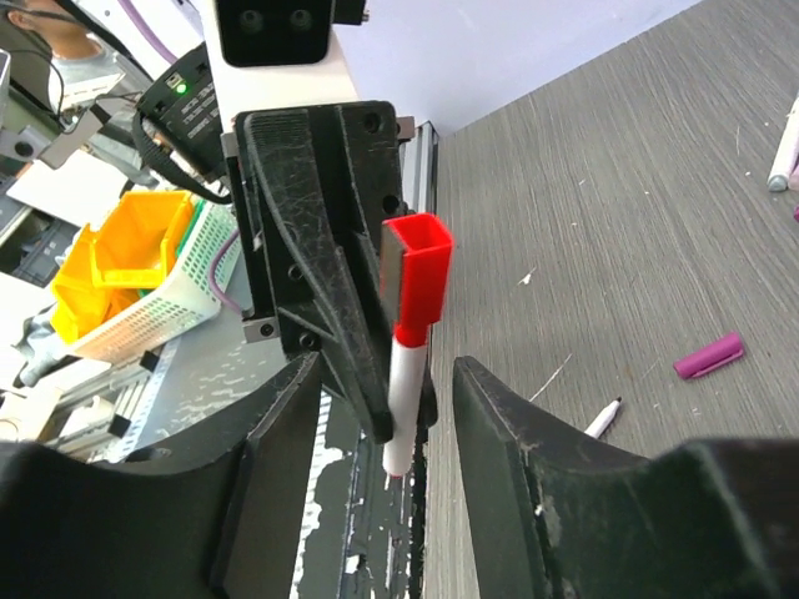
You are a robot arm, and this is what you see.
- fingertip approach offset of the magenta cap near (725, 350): 0.093 m
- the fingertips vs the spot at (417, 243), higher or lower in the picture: lower
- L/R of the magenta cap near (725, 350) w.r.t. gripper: right
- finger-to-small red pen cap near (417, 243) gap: 0.054 m
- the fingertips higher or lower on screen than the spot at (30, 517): higher
